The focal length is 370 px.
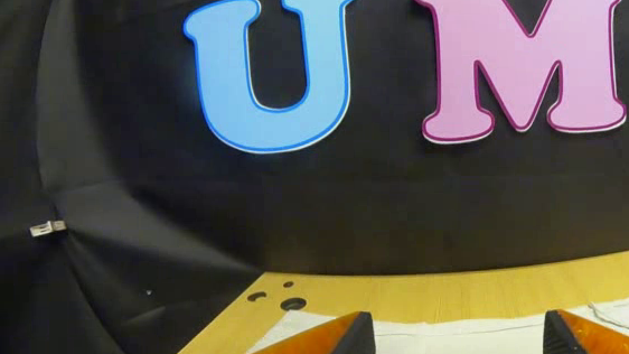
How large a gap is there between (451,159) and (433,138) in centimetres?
5.4

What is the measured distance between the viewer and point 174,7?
59.7 cm

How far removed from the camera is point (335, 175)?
615mm

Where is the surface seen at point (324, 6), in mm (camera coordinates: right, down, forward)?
(-6, -294, 503)

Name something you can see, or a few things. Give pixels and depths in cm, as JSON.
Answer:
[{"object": "table", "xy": [472, 289], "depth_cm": 59.3}]

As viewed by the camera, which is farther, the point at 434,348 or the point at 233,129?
the point at 233,129

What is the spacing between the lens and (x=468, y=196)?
55.6 centimetres

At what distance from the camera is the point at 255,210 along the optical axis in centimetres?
71.3

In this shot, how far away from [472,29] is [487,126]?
0.555 ft

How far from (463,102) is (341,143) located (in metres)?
0.209

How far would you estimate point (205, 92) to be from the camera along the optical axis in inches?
24.53

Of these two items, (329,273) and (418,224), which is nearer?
(418,224)

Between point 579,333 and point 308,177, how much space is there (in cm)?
54.9

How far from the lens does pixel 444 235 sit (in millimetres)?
606

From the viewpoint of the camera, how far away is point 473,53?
0.451 metres

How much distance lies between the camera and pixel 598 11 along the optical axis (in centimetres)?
35.7

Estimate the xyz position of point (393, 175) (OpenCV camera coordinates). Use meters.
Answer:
(0.130, -0.003, 0.580)

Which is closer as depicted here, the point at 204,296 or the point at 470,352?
the point at 470,352
